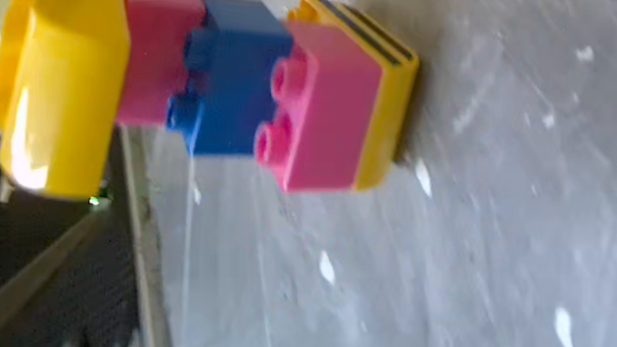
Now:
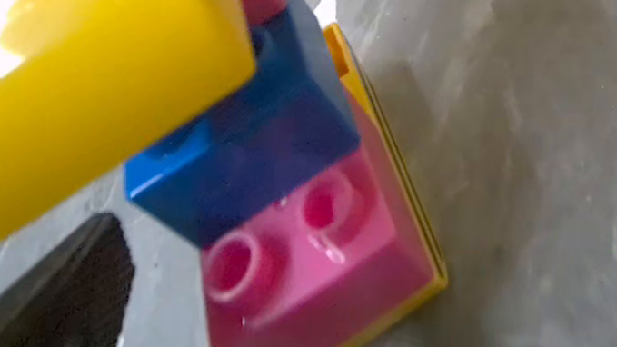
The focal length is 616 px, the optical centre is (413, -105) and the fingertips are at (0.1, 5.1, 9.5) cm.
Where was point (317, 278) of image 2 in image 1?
[301, 115]
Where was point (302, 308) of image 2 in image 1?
[303, 135]
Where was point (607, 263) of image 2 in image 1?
out of view
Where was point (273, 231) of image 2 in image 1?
[281, 115]
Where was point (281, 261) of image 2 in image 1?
[287, 124]
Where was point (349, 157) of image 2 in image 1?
[291, 49]
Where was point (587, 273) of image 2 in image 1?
out of view
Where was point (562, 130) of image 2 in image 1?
out of view
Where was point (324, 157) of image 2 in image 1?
[275, 60]
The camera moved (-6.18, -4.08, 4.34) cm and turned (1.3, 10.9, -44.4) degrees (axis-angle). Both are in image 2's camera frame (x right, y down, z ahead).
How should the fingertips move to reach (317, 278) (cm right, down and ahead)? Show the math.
In image 1: (301, 115)
Lens distortion: small
With the camera's turn undone = (301, 115) rotated by (-1.3, -10.9, 44.4) degrees = (43, -52)
Parallax in y = -52 - 278 = -330 px
Pixels from centre = -52 - (-105) = 53 px
Depth = (focal length * move down - pixels from centre * move ahead) / parallax = (616 * (-4.08) - 53 * 4.34) / (-330) = (-2513.28 - 230.02) / (-330) = -2743.3 / (-330) = 8.3 cm
Right of the camera: about -1.3 cm
Down from the camera: about 4.8 cm
Offset = (right, down, depth) - fingertips = (-1.3, 4.8, 8.3) - (0.1, 5.1, 9.5) = (-1.4, -0.3, -1.2) cm
Would the fingertips close on that exact spot? yes
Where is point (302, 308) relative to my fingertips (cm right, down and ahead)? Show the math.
In image 1: (303, 135)
Lens distortion: small
With the camera's turn undone = (303, 135) rotated by (-1.3, -10.9, 44.4) degrees = (28, -35)
Parallax in y = -35 - 308 = -343 px
Pixels from centre = -35 - (-105) = 70 px
Depth = (focal length * move down - pixels from centre * move ahead) / parallax = (616 * (-4.08) - 70 * 4.34) / (-343) = (-2513.28 - 303.8) / (-343) = -2817.08 / (-343) = 8.2 cm
Right of the camera: about -1.5 cm
Down from the camera: about 5.1 cm
Offset = (right, down, depth) - fingertips = (-1.5, 5.1, 8.2) - (0.1, 5.1, 9.5) = (-1.6, 0.0, -1.3) cm
Would the fingertips close on that exact spot? yes
